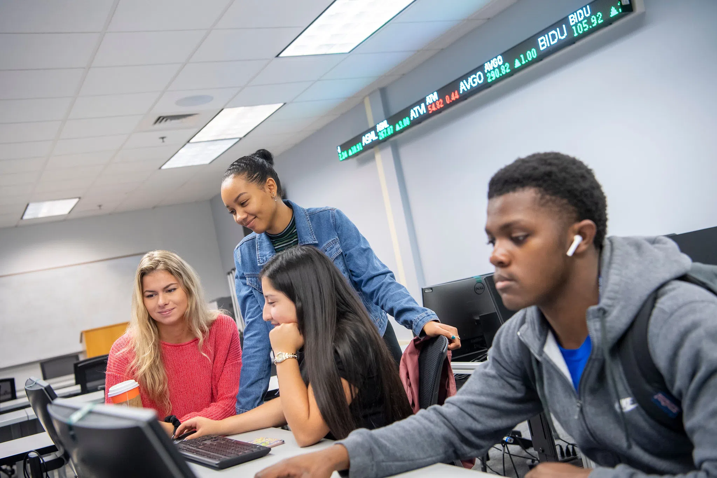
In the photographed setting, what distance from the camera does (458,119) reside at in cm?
472

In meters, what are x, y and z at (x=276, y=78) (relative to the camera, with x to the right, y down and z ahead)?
(-0.63, -1.23, 4.58)

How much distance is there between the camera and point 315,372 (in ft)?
4.78

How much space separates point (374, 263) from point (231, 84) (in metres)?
2.91

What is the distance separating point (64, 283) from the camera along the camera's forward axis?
839 cm

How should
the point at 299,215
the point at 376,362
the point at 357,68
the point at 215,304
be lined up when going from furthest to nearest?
the point at 215,304, the point at 357,68, the point at 299,215, the point at 376,362

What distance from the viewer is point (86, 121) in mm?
4668

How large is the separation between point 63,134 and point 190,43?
1.92 meters

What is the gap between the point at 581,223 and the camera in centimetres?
88

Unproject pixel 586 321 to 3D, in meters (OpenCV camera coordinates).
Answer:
(0.34, 0.12, 0.88)

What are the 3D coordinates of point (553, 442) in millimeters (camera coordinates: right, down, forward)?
(787, 821, 2404)

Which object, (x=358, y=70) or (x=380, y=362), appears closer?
(x=380, y=362)

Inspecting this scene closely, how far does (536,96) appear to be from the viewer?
4047mm

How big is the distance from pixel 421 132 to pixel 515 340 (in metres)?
4.23

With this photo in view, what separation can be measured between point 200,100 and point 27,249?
496cm

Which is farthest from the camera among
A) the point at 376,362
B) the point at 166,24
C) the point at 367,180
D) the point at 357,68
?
the point at 367,180

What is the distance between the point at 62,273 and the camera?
27.6ft

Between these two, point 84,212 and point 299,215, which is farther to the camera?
point 84,212

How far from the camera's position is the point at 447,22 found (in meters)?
4.14

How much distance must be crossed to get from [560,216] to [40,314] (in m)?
8.72

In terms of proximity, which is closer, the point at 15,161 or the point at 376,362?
the point at 376,362

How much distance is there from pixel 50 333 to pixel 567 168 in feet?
28.5

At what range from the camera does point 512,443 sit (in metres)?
3.16
